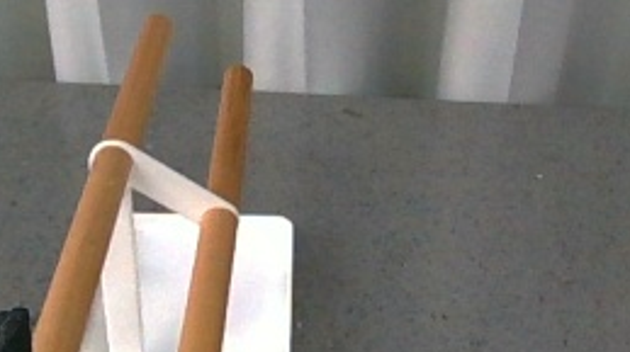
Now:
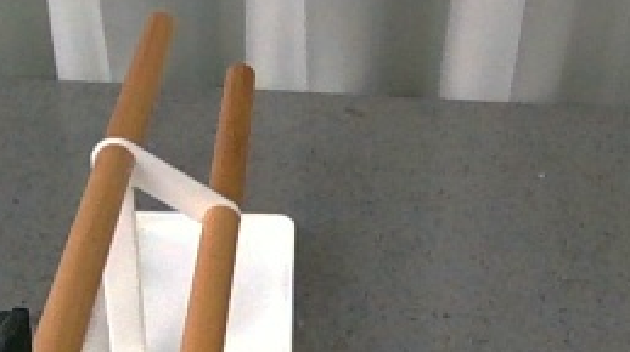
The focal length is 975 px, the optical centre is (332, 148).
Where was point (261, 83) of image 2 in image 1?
[259, 85]
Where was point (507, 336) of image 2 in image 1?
[505, 337]
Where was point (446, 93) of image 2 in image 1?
[444, 94]
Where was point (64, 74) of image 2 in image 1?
[62, 76]
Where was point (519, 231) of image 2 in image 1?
[517, 232]
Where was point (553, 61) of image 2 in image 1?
[551, 62]
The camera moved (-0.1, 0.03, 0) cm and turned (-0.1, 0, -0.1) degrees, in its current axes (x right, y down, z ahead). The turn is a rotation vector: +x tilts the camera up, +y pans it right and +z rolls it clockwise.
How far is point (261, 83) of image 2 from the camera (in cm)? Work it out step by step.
Same point in image 1: (259, 85)
Lens distortion: small
With the camera's turn undone = (259, 85) rotated by (0.1, 0, 0.1) degrees = (259, 83)
Parallax in x = 259 − 261 = -2 px, too small to triangulate
Depth by eye ≈ 71.9 cm
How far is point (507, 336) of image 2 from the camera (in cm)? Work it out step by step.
Same point in image 1: (505, 337)
Lens distortion: small
With the camera's turn undone = (505, 337) rotated by (0.1, 0, 0.1) degrees = (505, 336)
Parallax in x = 505 − 507 = -2 px, too small to triangulate
Depth by eye ≈ 49.7 cm
